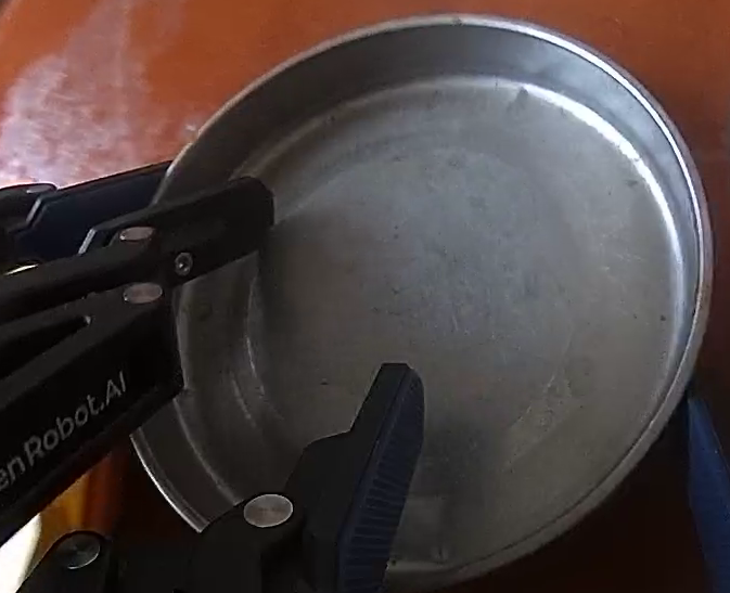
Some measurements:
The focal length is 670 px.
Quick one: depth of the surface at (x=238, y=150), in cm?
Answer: The camera is 17.5 cm from the surface at (x=238, y=150).
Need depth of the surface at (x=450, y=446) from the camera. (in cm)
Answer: Approximately 13.7 cm.
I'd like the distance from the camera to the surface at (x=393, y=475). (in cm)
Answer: Approximately 10.3 cm.
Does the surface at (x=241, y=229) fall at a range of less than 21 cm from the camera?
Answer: yep
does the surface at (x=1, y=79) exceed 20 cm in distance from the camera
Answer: yep
